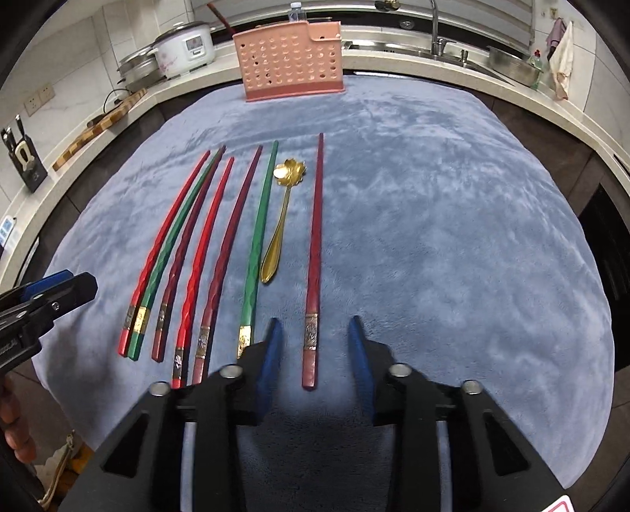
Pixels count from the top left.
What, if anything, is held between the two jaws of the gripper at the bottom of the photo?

The gripper's jaws are open and holding nothing.

Estimate, in the real 3D scene, the distance from the gold spoon @ [279, 220] to pixel [429, 161]. Answer in millimeters.

Around 153 millimetres.

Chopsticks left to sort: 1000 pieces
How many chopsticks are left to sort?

1000 pieces

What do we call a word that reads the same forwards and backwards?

A word that reads the same both ways is called a palindrome.

What's farther from the viewpoint: pixel [488, 251] or pixel [167, 104]?

Pixel [167, 104].

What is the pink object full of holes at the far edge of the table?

A plastic basket

Identify whichever of pixel [294, 229] and pixel [270, 76] lies farther from the camera.

Pixel [270, 76].

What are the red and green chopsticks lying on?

A grey-blue cloth

